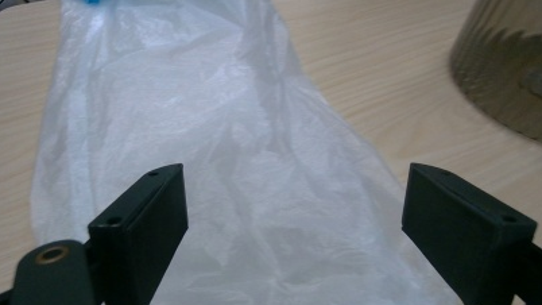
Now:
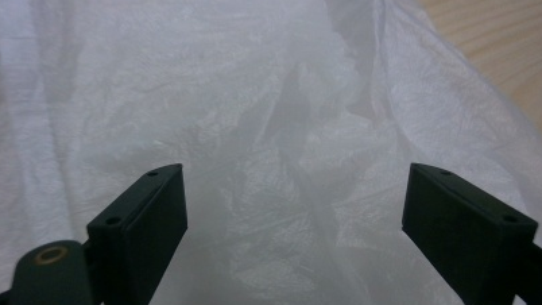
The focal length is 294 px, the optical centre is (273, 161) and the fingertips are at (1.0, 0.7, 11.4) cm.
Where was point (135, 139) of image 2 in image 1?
[137, 168]
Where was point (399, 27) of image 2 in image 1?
[296, 101]
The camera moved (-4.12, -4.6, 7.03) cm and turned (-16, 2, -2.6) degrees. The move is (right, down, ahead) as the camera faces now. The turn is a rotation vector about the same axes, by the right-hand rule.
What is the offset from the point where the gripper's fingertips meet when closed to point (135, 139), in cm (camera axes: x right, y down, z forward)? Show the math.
In image 1: (137, 168)
Lens distortion: small
Corrected for the turn = (137, 168) rotated by (16, -2, 2.6) degrees = (121, 77)
Parallax in y = 77 - 139 = -62 px
Pixels from centre = 77 - 161 = -84 px
Depth = (focal length × move down - pixels from centre × move ahead) / parallax = (294 × (-4.6) - (-84) × 7.03) / (-62) = (-1352.4 - (-590.52)) / (-62) = -761.88 / (-62) = 12.3 cm
Right of the camera = (x - centre x) × depth / focal length = (135 - 273) × 12.3 / 294 = -5.8 cm
Down from the camera = (y - centre y) × depth / focal length = (139 - 161) × 12.3 / 294 = -0.9 cm
Offset = (right, down, depth) - fingertips = (-5.8, -0.9, 12.3) - (1.0, 0.7, 11.4) = (-6.8, -1.6, 0.9) cm
Between the fingers? no
